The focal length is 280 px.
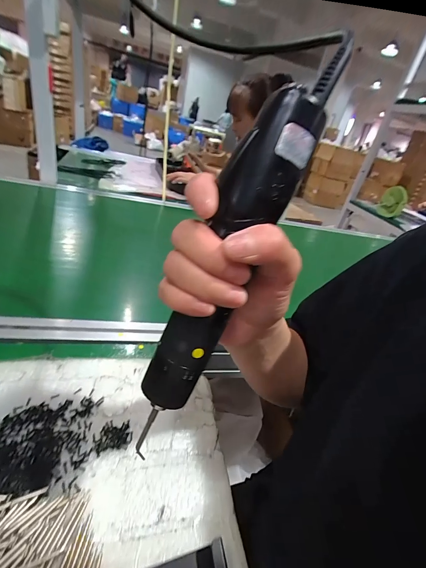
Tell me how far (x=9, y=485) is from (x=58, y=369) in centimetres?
12.0

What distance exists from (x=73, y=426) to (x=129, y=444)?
57 mm

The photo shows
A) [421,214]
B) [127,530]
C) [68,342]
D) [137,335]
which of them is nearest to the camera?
[127,530]

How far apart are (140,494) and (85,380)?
0.133 metres

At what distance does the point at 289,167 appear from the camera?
0.154 m

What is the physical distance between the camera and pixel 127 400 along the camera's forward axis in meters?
0.313

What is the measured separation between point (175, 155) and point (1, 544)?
121.7 centimetres

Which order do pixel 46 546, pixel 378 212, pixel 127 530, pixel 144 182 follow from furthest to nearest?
pixel 378 212 > pixel 144 182 > pixel 127 530 > pixel 46 546

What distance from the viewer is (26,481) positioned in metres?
0.226

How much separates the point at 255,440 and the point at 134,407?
72.8cm

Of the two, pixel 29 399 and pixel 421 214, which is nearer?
pixel 29 399

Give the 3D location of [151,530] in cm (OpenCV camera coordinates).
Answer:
(-4.8, 19.2, 22.2)

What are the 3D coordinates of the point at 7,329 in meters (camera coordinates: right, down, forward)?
(-0.265, 0.058, 0.368)

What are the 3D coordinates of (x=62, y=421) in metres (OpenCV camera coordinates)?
(-0.146, 0.133, 0.277)

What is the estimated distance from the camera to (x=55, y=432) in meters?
0.266

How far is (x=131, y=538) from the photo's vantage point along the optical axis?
0.216 m

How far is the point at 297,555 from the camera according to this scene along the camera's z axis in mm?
289

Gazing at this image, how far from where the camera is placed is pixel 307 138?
0.497ft

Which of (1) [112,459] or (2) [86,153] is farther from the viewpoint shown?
(2) [86,153]

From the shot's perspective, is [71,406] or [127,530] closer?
[127,530]

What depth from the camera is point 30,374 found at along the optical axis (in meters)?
0.309

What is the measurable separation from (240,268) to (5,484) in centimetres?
25.1

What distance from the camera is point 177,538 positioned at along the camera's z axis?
22.0 cm
